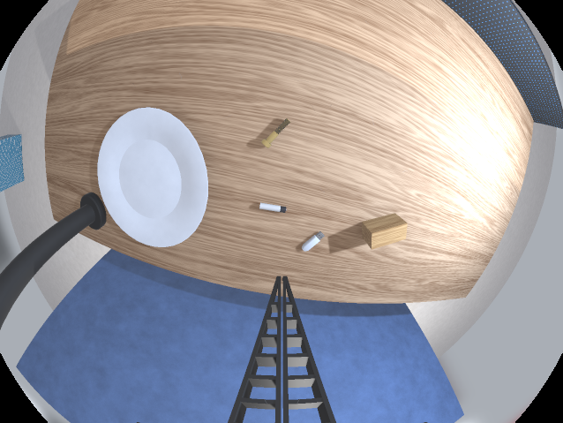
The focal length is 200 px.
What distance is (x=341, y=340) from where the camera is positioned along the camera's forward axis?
630mm

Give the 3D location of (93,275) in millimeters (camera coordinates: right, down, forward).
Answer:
(-788, 270, 520)

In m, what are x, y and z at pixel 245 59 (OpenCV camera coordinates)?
(-0.055, -0.234, 0.235)

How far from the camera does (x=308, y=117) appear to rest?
275mm

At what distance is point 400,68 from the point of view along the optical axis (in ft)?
0.772

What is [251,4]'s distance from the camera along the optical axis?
0.624ft

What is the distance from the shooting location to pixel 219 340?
529 millimetres

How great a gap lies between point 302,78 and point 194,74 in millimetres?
172

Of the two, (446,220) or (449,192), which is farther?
(446,220)

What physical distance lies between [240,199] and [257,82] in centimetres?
19.2

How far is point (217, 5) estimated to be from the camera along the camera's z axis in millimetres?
185

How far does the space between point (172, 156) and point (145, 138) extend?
0.068 metres

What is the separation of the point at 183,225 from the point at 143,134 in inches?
7.17

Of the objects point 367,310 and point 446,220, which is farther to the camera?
point 367,310

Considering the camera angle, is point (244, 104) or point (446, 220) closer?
point (244, 104)

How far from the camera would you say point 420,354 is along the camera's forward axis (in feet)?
1.821

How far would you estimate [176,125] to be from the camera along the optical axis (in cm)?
25.5
